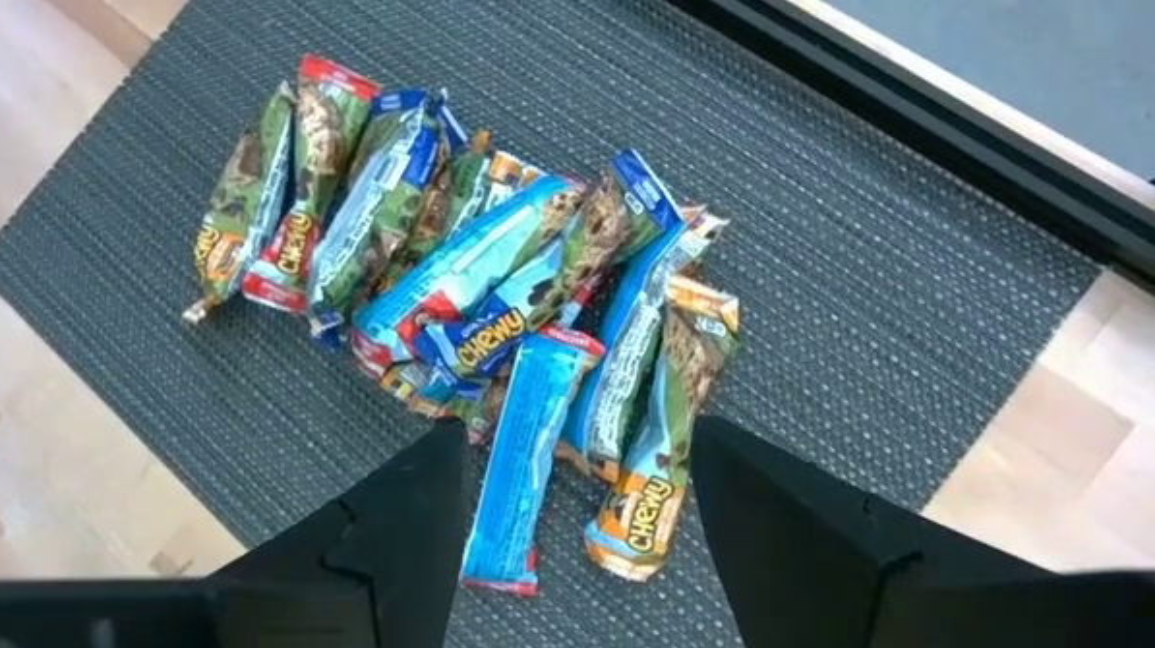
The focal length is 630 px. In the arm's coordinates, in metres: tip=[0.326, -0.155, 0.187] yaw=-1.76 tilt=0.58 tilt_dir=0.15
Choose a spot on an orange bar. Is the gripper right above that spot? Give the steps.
Orange bar: pixel (645, 511)
Going straight down, the gripper lands at: (638, 457)
Offset right in the image ≈ 0.003 m
Offset up in the image ≈ -0.024 m
Image right, in the arm's axes = (cos(yaw), sin(yaw)) = (cos(-1.76), sin(-1.76)) = (-0.188, -0.982)
Image up, in the arm's axes = (-sin(yaw), cos(yaw)) = (0.982, -0.188)
Move = offset right * image right + offset up * image up = 0.003 * (-0.188, -0.982) + (-0.024) * (0.982, -0.188) = (-0.024, 0.002) m
Goal = tip + move = (0.326, -0.155) + (-0.024, 0.002) = (0.302, -0.153) m
Distance to move = sqrt((-0.024)^2 + 0.002^2) = 0.024 m
Lined up (within 0.02 m)? 0.024 >= 0.02, so no
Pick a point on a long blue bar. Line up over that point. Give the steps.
Long blue bar: pixel (500, 271)
Going straight down, the gripper lands at: (638, 457)
Offset right in the image ≈ -0.057 m
Offset up in the image ≈ 0.081 m
Image right, in the arm's axes = (cos(yaw), sin(yaw)) = (cos(-1.76), sin(-1.76)) = (-0.188, -0.982)
Image up, in the arm's axes = (-sin(yaw), cos(yaw)) = (0.982, -0.188)
Move = offset right * image right + offset up * image up = -0.057 * (-0.188, -0.982) + 0.081 * (0.982, -0.188) = (0.090, 0.041) m
Goal = tip + move = (0.326, -0.155) + (0.090, 0.041) = (0.416, -0.114) m
Distance to move = sqrt(0.090^2 + 0.041^2) = 0.099 m
Already lined up (within 0.02 m)? 0.099 >= 0.02, so no
